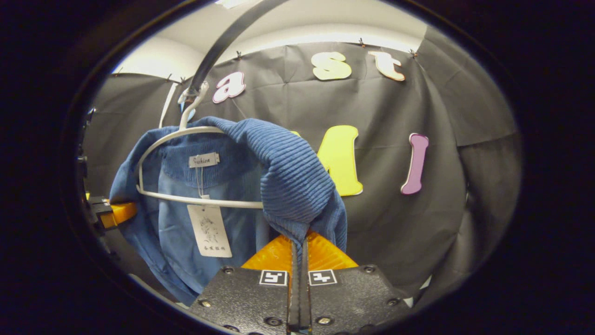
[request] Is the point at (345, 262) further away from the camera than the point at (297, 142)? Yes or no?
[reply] no
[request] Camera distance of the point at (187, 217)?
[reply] The camera is 15.6 cm from the point at (187, 217).
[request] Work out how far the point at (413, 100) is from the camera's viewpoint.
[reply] I'd say 49.0 cm.
